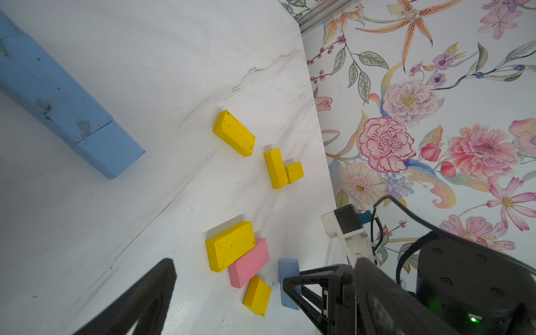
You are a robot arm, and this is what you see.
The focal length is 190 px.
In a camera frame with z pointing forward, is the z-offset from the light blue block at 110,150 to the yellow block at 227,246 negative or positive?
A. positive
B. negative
A. positive

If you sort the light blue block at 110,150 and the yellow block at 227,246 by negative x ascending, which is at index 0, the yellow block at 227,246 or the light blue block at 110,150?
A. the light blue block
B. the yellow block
B. the yellow block

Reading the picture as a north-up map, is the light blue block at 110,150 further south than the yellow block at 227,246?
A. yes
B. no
B. no

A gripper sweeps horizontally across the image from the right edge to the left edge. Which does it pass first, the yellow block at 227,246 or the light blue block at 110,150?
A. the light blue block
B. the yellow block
B. the yellow block

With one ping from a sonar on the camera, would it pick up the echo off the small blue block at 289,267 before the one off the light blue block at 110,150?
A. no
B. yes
A. no

